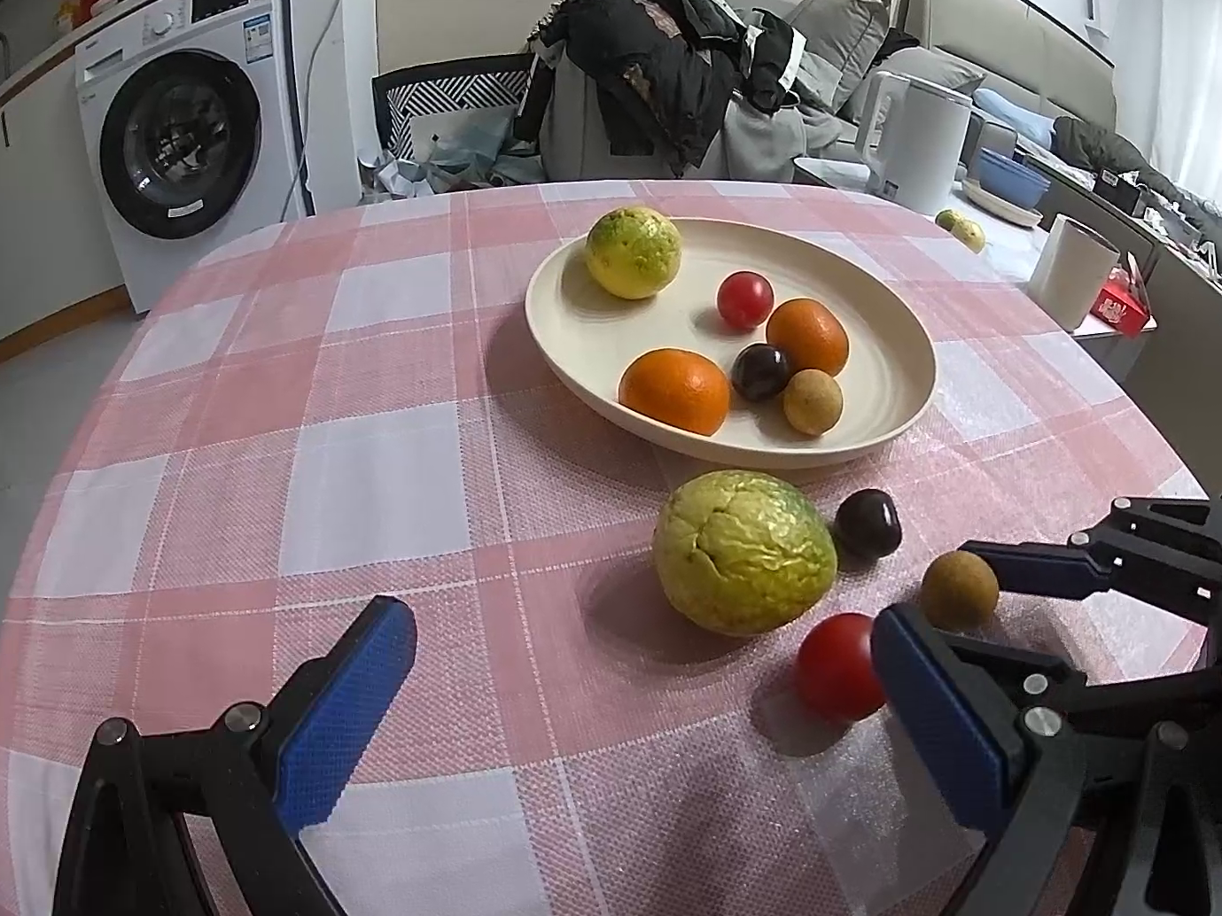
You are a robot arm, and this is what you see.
Vertical direction in the photo, the cream plate located at 904,366 to the white kettle: up.
to get centred horizontally in the frame, the dark plum needs to go left.
toward the dark plum, the camera-relative depth direction for the white kettle: closer
To reach the large green fruit located at 743,564, the brown round fruit located at 959,590 would have to move horizontally in the image, toward the left.
With the white kettle as reference, camera depth of the brown round fruit located at 959,590: closer.
For the dark plum versus the cream plate located at 904,366 in the camera frame, the vertical direction is down.
